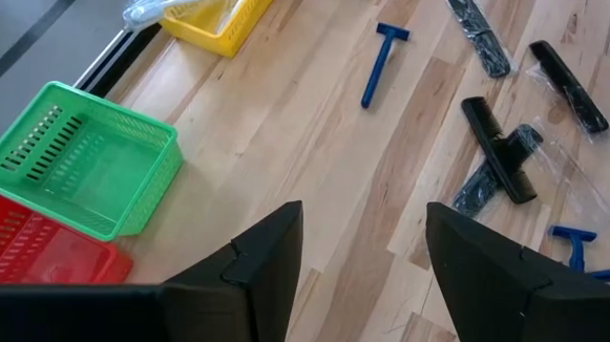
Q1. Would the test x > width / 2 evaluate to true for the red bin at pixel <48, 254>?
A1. No

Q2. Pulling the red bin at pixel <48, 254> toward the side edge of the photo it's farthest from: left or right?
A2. Right

